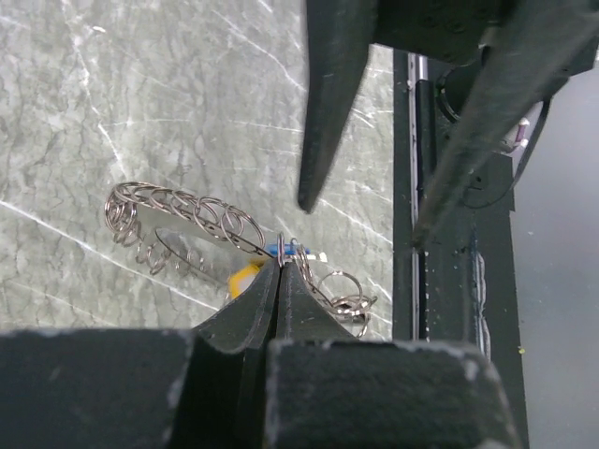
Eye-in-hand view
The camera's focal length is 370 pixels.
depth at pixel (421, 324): 348 millimeters
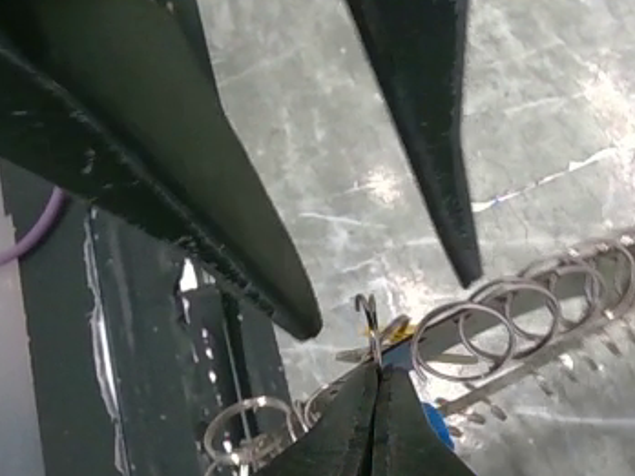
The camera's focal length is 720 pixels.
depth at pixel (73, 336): 431 millimeters
